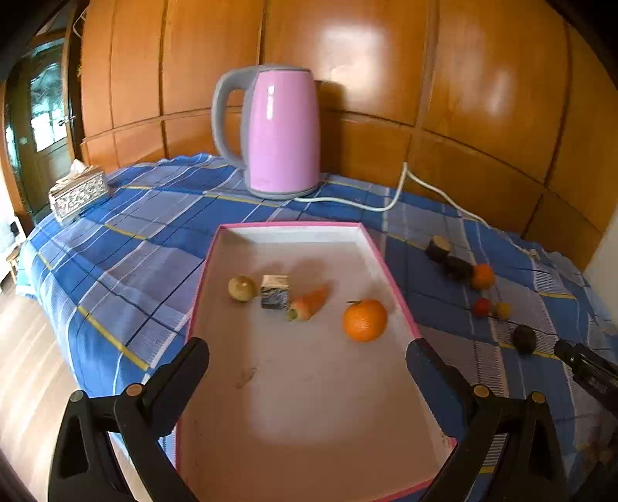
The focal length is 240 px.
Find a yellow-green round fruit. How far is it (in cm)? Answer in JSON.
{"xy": [242, 288], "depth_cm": 21.8}
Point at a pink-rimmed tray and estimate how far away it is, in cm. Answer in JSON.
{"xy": [201, 294], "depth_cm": 20.5}
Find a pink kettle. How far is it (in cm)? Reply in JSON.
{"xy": [282, 131], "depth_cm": 33.6}
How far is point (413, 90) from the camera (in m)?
0.361
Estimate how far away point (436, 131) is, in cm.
40.2
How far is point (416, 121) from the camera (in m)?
0.408
